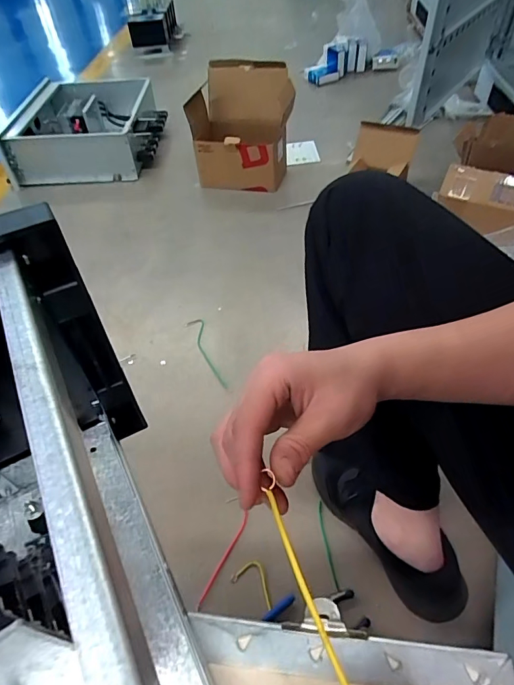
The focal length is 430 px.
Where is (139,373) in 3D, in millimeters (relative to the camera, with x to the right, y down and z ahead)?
(-266, 69, 963)

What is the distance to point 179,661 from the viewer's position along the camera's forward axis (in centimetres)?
22.9

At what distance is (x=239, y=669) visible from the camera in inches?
9.16

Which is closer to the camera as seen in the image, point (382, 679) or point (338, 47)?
point (382, 679)

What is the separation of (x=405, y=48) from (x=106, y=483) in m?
2.544

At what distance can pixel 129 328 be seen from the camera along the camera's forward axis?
1.037 metres

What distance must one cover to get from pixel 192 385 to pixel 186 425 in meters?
0.113

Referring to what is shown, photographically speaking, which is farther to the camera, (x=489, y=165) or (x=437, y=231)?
(x=489, y=165)

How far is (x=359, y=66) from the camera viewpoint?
6.709 ft

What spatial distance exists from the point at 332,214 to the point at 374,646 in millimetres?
379

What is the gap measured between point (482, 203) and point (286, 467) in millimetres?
897

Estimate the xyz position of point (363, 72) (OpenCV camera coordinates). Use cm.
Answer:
(50.8, -128.8, 204.0)

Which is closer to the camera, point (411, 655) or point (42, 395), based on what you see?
point (42, 395)

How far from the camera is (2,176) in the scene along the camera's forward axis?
1565mm

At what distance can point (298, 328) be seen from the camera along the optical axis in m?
1.027

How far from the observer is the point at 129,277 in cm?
115.3

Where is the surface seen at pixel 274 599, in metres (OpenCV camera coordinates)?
(0.027, 0.397, 0.663)

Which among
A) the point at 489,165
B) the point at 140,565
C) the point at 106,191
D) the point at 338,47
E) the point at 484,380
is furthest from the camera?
the point at 338,47

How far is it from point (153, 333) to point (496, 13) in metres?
1.681

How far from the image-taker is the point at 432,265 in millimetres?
451

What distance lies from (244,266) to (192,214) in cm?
30.6

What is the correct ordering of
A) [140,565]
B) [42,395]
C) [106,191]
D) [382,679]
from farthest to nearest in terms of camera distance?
[106,191] → [140,565] → [382,679] → [42,395]

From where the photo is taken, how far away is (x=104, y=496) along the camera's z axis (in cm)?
29.1
